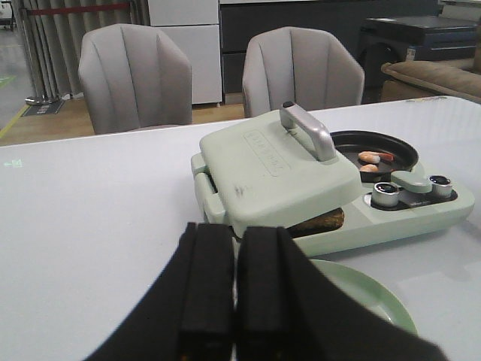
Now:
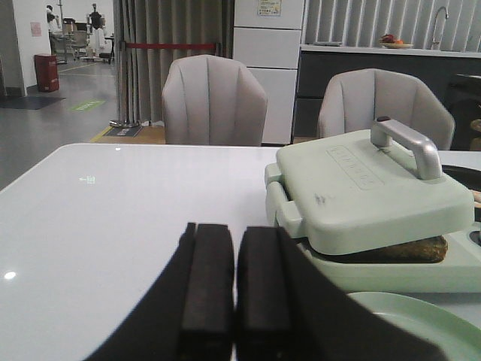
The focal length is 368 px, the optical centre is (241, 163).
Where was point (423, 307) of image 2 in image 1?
[330, 266]
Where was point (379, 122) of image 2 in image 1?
[285, 108]
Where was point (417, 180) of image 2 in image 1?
[316, 162]
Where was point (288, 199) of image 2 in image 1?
[214, 190]
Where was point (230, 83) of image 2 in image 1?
[150, 52]
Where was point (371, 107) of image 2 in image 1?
[290, 67]
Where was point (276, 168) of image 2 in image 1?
[201, 158]
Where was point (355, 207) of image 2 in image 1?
[268, 195]
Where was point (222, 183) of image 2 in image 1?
[154, 172]
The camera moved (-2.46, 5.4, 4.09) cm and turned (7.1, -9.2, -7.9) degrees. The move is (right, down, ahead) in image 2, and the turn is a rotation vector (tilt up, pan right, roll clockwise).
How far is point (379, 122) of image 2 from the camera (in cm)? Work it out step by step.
Match in image 1: (285, 108)
Lens distortion: small
Corrected for the turn = (285, 108) rotated by (-7.1, 9.2, 7.9) degrees = (350, 164)
Disparity in y = 164 − 122 = 42 px
Pixels from centre = 164 − 163 = 1 px
Depth = (focal length × move down − pixels from centre × move ahead) / disparity = (368 × 5.4 − 1 × 4.09) / 42 = (1987.2 − 4.09) / 42 = 1983.11 / 42 = 47.2 cm
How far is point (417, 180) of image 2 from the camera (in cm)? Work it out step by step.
Match in image 1: (316, 162)
Lens distortion: small
Corrected for the turn = (316, 162) rotated by (-7.1, 9.2, 7.9) degrees = (377, 224)
Disparity in y = 224 − 180 = 44 px
Pixels from centre = 224 − 163 = 61 px
Depth = (focal length × move down − pixels from centre × move ahead) / disparity = (368 × 5.4 − 61 × 4.09) / 44 = (1987.2 − 249.49) / 44 = 1737.71 / 44 = 39.5 cm
